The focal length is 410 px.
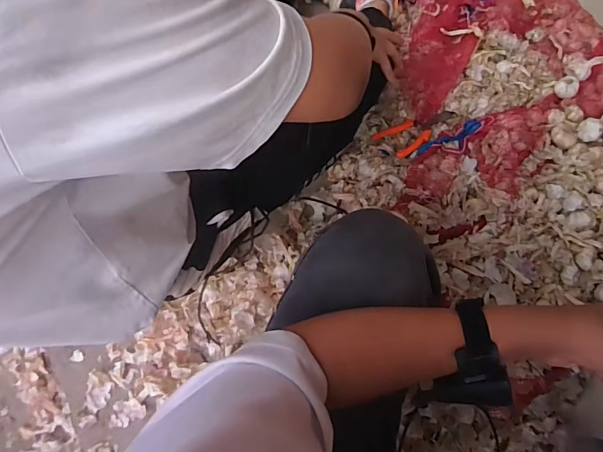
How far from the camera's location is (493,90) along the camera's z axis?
0.894m

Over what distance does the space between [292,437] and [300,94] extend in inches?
9.66

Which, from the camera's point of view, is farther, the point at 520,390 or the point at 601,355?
the point at 520,390

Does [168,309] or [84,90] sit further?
[168,309]

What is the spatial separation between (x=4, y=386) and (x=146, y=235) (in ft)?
2.658

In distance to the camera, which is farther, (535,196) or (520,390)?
(535,196)

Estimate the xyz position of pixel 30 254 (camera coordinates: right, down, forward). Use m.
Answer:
(-0.215, 0.022, 0.367)

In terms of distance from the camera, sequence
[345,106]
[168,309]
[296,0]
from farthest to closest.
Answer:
1. [296,0]
2. [168,309]
3. [345,106]

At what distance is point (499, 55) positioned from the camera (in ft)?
3.042

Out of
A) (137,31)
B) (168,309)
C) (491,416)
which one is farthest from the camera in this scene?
(168,309)

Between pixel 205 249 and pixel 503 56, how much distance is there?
0.824 meters

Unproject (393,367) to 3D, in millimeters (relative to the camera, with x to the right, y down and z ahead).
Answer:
(79, 118, 344)

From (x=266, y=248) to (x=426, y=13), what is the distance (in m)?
0.719

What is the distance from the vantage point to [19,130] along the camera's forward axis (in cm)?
25.6

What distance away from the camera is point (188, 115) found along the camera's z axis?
288 mm

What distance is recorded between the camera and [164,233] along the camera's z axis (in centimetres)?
49.3

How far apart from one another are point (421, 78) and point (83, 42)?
2.848 ft

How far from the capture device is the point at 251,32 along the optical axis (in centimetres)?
28.8

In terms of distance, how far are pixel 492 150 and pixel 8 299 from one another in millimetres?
834

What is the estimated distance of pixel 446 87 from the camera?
3.032 feet

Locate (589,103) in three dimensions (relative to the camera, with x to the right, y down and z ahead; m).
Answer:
(0.687, -0.293, 0.898)

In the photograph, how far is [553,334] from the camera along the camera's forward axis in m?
0.336

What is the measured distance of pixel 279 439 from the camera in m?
0.257
